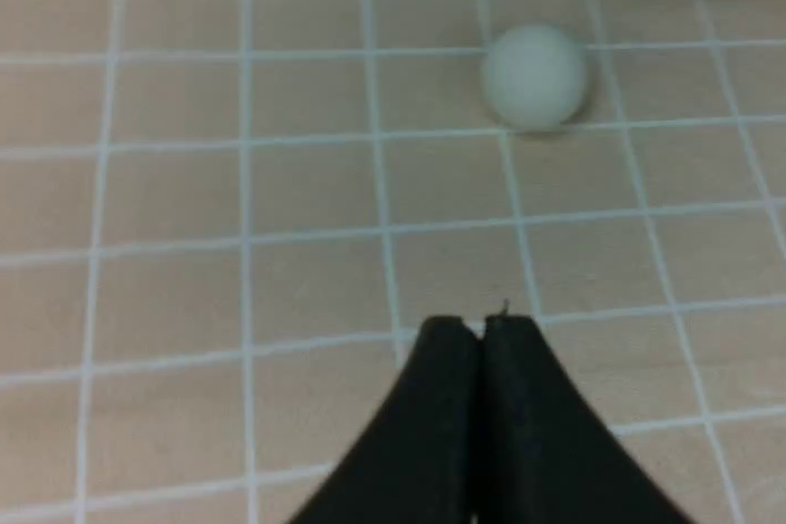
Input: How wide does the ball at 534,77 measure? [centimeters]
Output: Close to 4.1 cm.
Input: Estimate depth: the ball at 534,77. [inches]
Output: Around 14.0 in.
